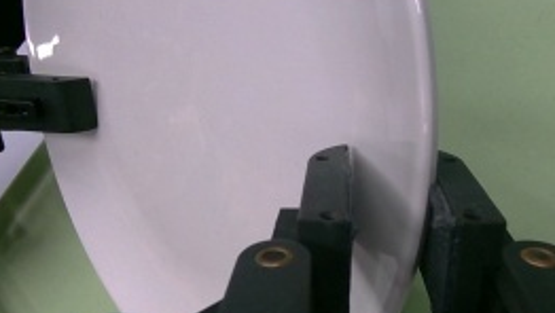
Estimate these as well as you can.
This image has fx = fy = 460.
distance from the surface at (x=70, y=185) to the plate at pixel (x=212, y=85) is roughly 101 mm
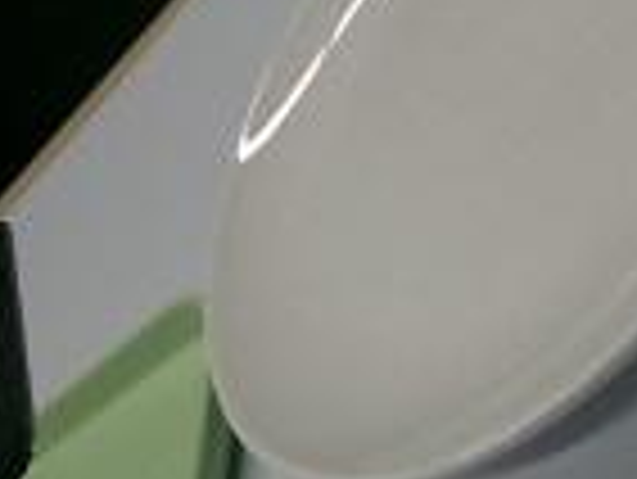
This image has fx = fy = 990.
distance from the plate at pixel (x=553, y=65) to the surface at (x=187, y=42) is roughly 298 mm
